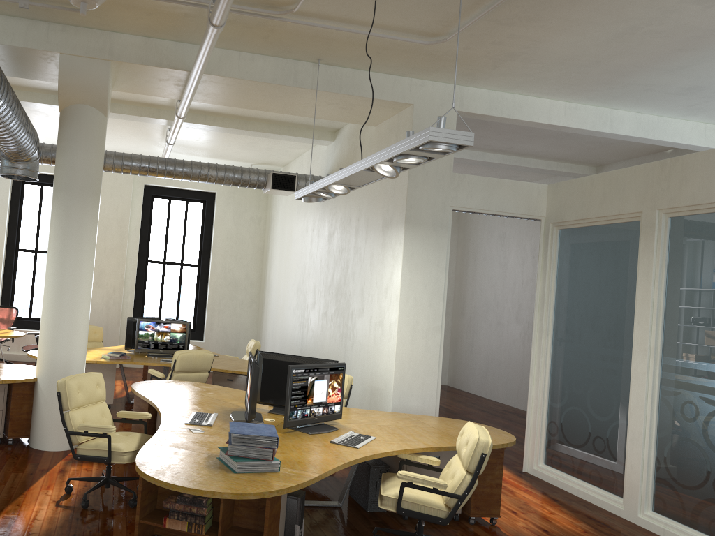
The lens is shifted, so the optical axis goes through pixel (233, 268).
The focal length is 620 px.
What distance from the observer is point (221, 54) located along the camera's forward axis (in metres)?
6.67

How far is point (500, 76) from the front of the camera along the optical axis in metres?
6.81

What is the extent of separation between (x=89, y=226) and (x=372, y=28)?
3512mm

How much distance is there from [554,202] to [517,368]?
591cm

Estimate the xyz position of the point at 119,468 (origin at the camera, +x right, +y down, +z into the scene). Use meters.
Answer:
(-1.14, 1.99, 6.14)

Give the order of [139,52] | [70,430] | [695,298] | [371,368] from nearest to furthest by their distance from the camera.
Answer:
1. [70,430]
2. [695,298]
3. [139,52]
4. [371,368]

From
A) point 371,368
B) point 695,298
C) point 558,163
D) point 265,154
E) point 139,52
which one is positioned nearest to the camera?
point 695,298

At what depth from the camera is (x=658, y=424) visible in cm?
570

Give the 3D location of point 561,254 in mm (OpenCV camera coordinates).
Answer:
(3781, -157, 7155)

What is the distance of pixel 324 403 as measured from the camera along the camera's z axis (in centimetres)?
535

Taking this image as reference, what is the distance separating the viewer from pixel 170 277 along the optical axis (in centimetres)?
2131

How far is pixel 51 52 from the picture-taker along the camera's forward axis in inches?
251

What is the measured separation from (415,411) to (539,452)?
156cm

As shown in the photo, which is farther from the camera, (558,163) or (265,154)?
(265,154)

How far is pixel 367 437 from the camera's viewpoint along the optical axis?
199 inches

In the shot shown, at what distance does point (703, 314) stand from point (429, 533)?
3051 mm

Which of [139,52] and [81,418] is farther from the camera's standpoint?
[139,52]

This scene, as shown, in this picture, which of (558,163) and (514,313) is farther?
(514,313)

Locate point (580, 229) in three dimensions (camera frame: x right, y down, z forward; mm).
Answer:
(3856, -423, 6885)

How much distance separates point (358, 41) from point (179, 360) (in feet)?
14.3

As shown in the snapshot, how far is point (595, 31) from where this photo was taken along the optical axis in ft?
18.2

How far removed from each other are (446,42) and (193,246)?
16.1 metres

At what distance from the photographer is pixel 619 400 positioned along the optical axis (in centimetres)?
616
